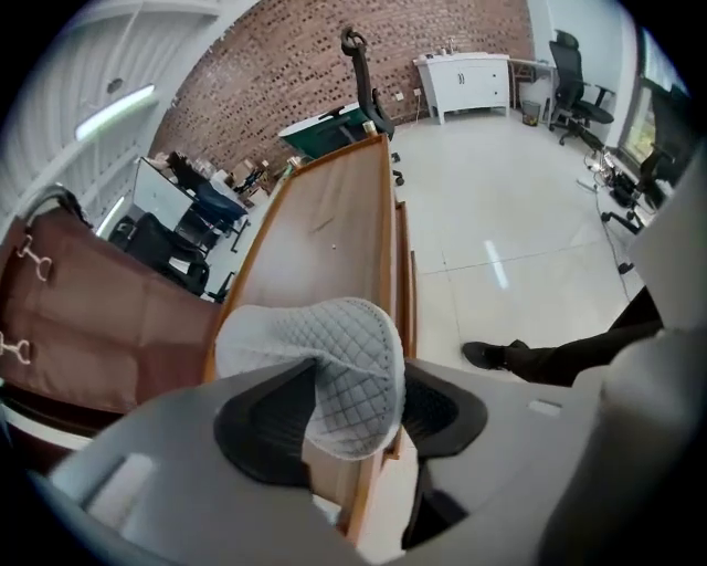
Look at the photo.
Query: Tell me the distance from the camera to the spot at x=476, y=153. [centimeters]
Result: About 106.8cm.
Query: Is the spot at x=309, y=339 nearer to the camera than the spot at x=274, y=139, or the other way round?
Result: The nearer one is the spot at x=309, y=339.
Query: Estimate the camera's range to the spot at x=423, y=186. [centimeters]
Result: 111.8cm.
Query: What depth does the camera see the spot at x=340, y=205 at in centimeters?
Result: Its depth is about 25.9cm.
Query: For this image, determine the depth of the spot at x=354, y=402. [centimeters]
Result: About 8.0cm.
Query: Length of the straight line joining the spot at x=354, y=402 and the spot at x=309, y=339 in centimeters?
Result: Straight line: 4.8cm.
